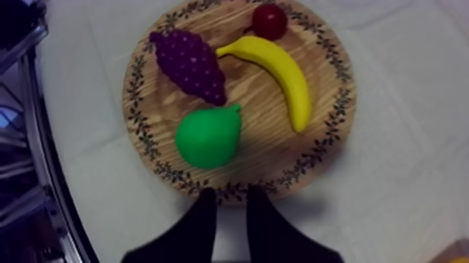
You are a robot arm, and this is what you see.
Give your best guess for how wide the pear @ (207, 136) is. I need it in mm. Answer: Maybe 70 mm.
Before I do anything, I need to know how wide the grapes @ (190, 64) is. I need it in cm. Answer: Best guess: 6 cm.
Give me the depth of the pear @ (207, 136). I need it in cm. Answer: Roughly 27 cm.
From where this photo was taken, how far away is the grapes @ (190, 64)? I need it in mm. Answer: The grapes @ (190, 64) sits about 297 mm away.
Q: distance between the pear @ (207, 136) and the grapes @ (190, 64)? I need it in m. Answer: 0.09 m or so.
